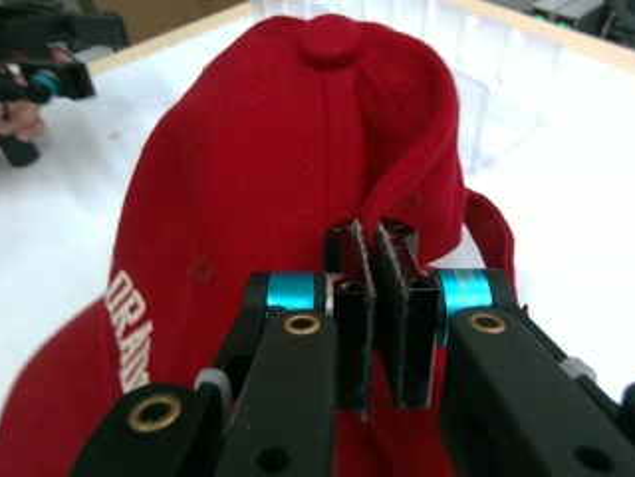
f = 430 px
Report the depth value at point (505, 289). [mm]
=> Roughly 82 millimetres from the viewpoint.
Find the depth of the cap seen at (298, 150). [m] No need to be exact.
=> Depth: 0.15 metres.
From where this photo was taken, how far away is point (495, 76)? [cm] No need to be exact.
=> 30 centimetres, roughly.
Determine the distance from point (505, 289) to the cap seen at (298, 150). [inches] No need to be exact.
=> That's roughly 4 inches.
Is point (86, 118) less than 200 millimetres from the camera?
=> No.
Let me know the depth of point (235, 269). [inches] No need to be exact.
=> Somewhere near 6 inches.
